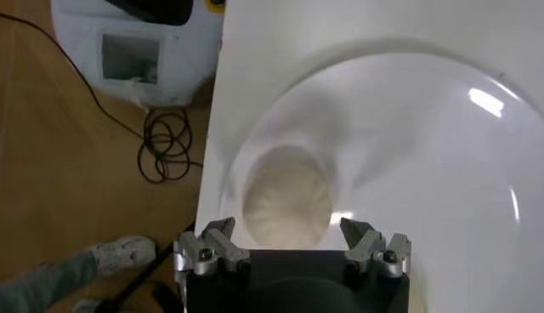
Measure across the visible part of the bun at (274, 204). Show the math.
Physical span: about 7.5 cm
Opposite edges: (243, 204), (331, 204)
Span in the image = 331 - 243 = 88 px
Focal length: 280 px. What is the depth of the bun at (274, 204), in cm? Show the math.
Depth = focal length * physical span / span in the image = 280 * 7.5 / 88 = 23.9 cm
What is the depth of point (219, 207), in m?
0.262
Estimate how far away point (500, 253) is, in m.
0.265
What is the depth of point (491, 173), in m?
0.261
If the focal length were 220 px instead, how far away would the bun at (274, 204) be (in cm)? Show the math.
Depth = focal length * physical span / span in the image = 220 * 7.5 / 88 = 18.8 cm
